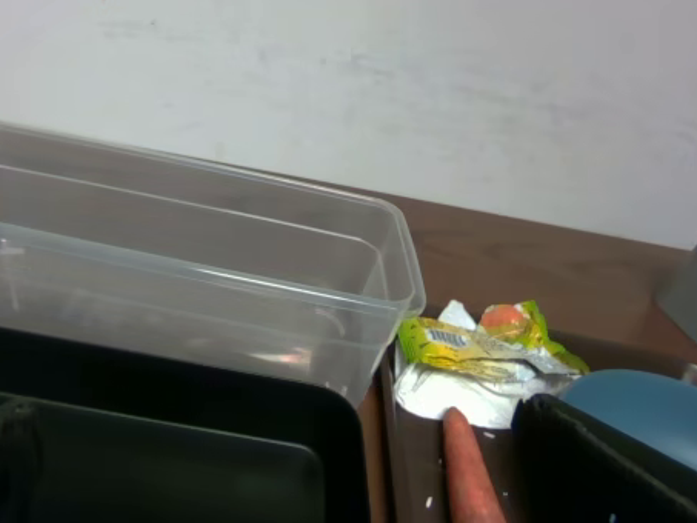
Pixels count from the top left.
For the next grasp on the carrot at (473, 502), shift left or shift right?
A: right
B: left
A
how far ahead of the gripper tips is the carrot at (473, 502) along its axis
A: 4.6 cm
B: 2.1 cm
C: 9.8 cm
C
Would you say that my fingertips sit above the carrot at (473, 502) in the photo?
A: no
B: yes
B
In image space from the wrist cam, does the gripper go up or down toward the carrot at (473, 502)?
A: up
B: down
B
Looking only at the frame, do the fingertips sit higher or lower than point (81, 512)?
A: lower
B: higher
B
